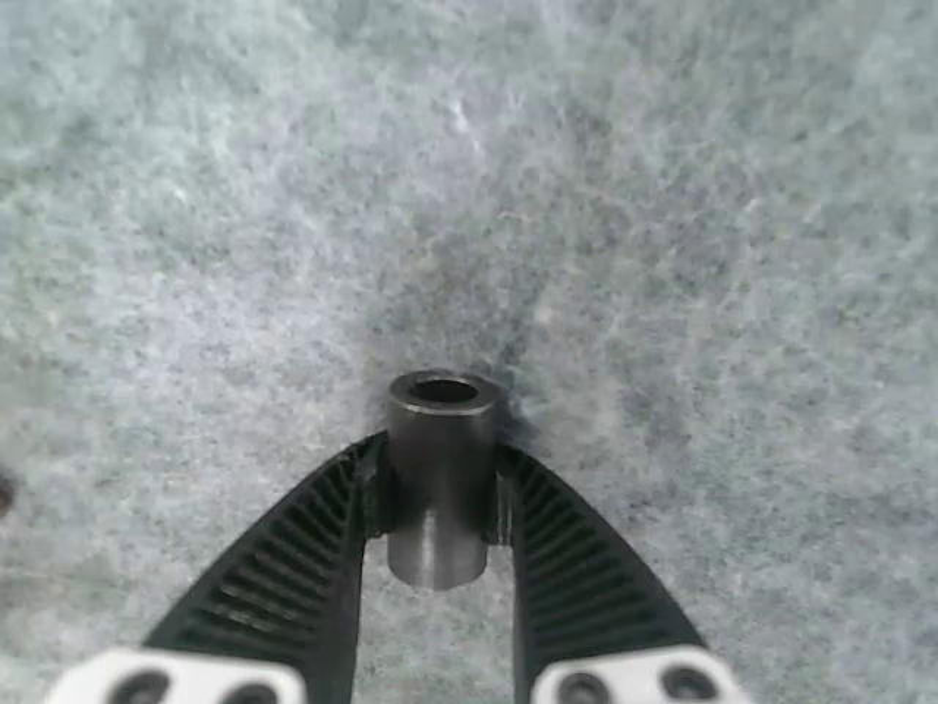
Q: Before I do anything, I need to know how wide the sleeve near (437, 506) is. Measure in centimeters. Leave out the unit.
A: 1.8
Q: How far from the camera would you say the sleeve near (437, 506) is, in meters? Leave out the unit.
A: 0.111
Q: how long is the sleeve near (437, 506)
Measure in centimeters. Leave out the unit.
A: 3.8
